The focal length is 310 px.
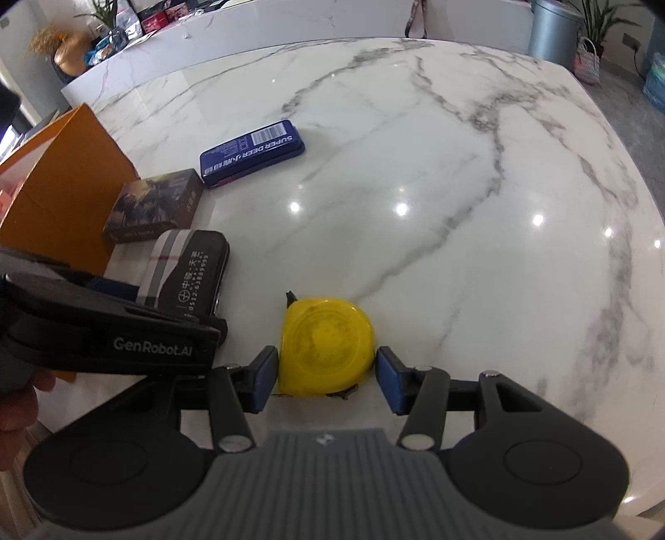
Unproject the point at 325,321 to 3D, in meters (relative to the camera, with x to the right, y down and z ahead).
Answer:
(-0.001, 0.019, 0.142)

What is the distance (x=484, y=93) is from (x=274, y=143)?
0.23 m

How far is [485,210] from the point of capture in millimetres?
197

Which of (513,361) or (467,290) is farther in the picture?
(467,290)

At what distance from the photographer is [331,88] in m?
0.29

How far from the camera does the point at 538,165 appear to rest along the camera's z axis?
0.21 m

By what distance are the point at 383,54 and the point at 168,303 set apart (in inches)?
15.06

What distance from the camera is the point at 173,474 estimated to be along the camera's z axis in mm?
44

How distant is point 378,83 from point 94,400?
401mm

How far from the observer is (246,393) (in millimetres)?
92

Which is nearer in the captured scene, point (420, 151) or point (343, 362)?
point (343, 362)

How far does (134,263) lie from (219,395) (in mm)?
203

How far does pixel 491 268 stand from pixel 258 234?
0.16 m

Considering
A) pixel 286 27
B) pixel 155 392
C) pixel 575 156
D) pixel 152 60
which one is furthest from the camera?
pixel 152 60

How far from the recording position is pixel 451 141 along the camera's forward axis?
0.23 metres

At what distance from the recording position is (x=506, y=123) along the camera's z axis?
0.24 m

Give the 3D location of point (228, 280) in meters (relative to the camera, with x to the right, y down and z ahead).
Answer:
(-0.067, 0.000, 0.202)

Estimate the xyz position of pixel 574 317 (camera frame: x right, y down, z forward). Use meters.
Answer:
(0.158, 0.024, 0.153)

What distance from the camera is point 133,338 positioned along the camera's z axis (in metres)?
0.08

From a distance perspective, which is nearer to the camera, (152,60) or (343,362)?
(343,362)

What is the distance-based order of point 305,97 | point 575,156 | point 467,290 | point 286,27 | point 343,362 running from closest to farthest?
point 343,362 → point 467,290 → point 575,156 → point 305,97 → point 286,27

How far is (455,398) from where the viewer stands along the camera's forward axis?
8.3 cm

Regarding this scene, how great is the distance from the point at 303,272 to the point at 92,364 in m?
0.14
